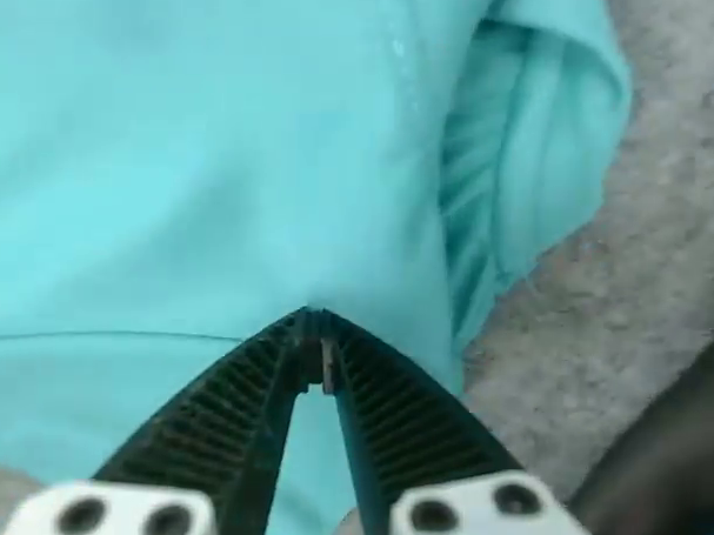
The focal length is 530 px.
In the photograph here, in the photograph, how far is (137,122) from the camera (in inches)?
4.34

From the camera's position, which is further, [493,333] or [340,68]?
[493,333]

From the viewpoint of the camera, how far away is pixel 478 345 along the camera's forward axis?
13.5 cm

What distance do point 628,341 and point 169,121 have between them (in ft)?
0.38

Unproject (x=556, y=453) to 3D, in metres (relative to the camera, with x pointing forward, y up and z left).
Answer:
(0.153, -0.052, -0.056)

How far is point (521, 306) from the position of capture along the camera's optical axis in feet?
0.42

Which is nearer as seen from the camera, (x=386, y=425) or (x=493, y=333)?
(x=386, y=425)

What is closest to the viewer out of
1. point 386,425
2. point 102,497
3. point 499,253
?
point 102,497

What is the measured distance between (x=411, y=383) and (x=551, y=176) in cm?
4.9

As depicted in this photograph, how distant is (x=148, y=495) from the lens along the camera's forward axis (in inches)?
2.95

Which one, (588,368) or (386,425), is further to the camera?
(588,368)

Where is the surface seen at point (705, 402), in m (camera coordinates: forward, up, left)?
(0.129, -0.032, -0.083)

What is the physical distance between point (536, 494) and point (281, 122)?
79 mm

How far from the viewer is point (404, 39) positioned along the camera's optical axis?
0.10m

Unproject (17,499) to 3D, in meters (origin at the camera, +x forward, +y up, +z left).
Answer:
(0.181, -0.078, 0.115)

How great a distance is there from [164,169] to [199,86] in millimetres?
20

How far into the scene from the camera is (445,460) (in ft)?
0.29

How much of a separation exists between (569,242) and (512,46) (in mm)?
45

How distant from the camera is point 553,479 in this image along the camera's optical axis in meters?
0.16

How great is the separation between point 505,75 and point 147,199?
79mm

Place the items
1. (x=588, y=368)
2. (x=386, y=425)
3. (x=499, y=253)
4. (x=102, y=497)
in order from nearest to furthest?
1. (x=102, y=497)
2. (x=386, y=425)
3. (x=499, y=253)
4. (x=588, y=368)

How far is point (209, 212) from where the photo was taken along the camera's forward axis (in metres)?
0.12

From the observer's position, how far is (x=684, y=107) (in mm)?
103
